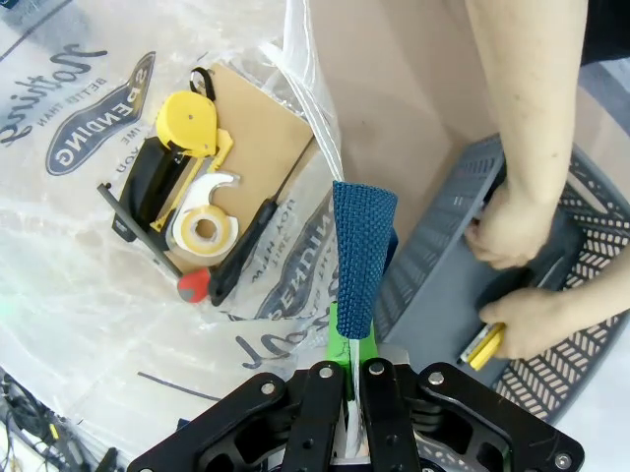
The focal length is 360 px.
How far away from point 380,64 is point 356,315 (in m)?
0.33

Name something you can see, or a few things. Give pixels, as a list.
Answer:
- tape dispenser (204, 223)

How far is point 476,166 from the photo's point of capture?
292mm

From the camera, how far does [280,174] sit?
0.35 metres

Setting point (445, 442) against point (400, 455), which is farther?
point (445, 442)

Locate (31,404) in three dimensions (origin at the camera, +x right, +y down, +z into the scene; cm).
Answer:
(-48.8, 27.5, 41.5)

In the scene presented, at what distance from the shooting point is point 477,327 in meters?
0.39

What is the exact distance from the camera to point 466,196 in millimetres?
279

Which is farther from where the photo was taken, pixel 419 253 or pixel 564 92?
pixel 419 253

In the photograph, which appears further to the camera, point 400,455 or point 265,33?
point 265,33

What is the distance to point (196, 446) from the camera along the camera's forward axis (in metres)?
0.07

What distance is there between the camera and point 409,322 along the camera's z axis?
15.13 inches

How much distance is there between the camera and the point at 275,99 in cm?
34.5

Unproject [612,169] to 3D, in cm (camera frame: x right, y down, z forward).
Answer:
(40.5, -10.1, 36.8)

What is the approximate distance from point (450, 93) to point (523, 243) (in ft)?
0.64

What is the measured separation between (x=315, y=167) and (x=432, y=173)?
0.421 feet

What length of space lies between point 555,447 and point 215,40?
1.420ft

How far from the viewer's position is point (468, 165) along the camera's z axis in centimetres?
32.2
